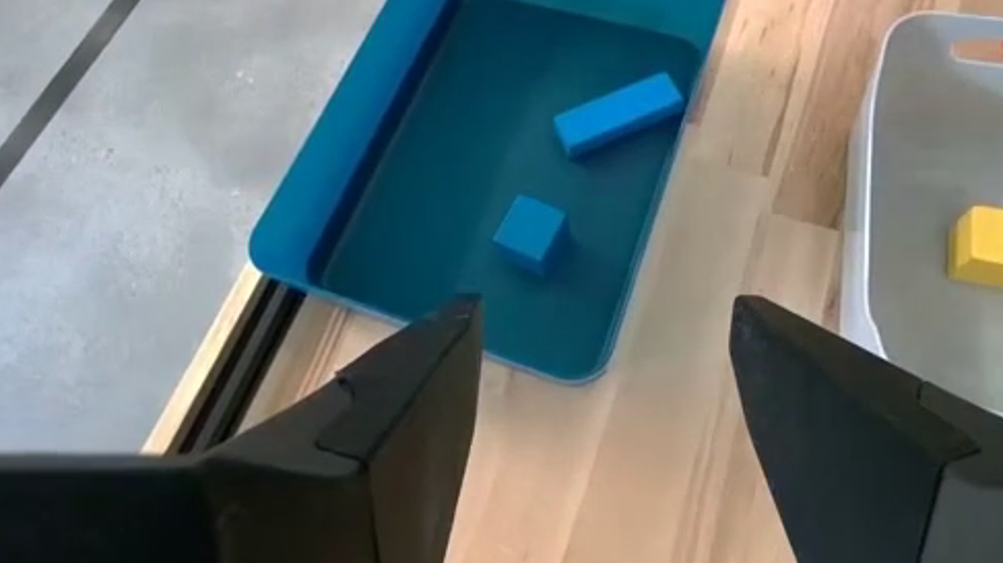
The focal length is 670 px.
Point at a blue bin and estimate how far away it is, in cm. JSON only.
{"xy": [541, 11], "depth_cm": 45.0}
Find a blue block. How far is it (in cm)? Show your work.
Location: (646, 102)
Endpoints: (559, 138), (677, 89)
Size in the image = √((677 - 559)² + (138 - 89)²) = 128 px
Real size ≈ 7.6 cm
Distance from the camera = focal length · real size / size in the image = 670 · 7.6 / 128 = 39.8 cm
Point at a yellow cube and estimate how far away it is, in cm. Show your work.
Location: (995, 234)
Endpoints: (988, 286), (1001, 208)
Size in the image = √((1001 - 988)² + (286 - 208)²) = 79 px
Real size ≈ 4.0 cm
Distance from the camera = focal length · real size / size in the image = 670 · 4.0 / 79 = 33.9 cm
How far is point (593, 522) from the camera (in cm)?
32.0
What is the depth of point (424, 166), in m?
0.41
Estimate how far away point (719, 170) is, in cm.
39.2
